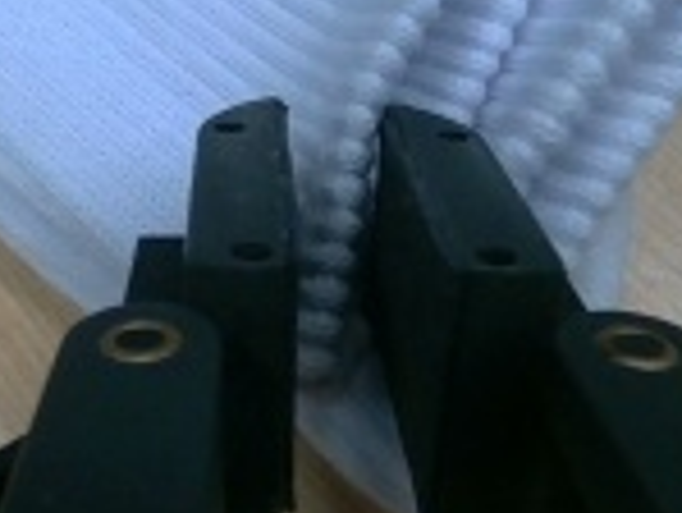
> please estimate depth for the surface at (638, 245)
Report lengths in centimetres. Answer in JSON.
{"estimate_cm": 13.2}
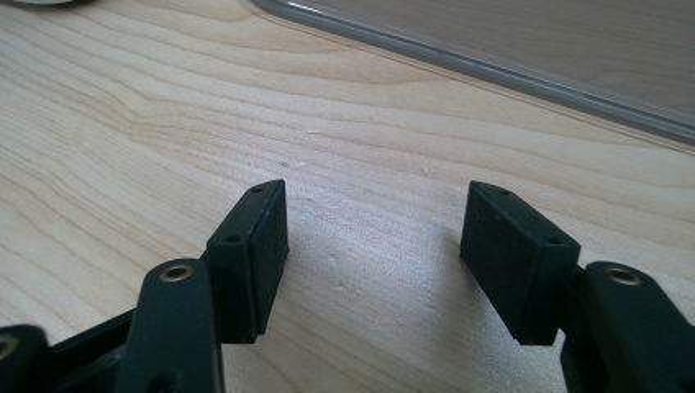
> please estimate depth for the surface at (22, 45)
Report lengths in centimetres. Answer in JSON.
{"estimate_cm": 15.5}
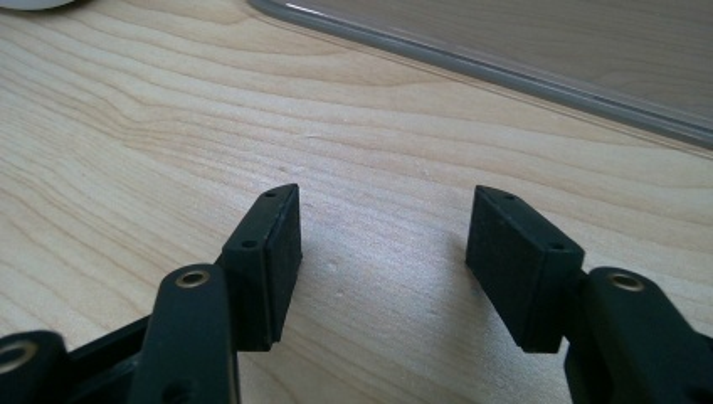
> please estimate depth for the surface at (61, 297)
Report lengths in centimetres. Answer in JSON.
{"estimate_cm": 10.5}
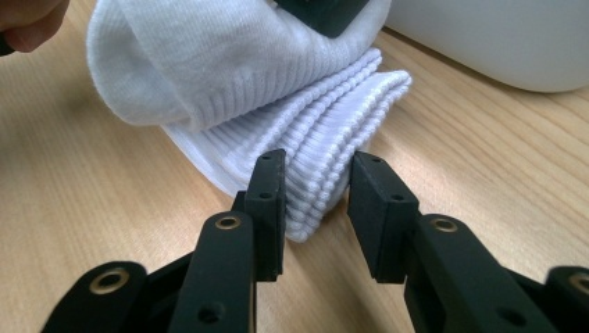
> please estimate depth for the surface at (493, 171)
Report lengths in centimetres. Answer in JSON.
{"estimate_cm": 11.4}
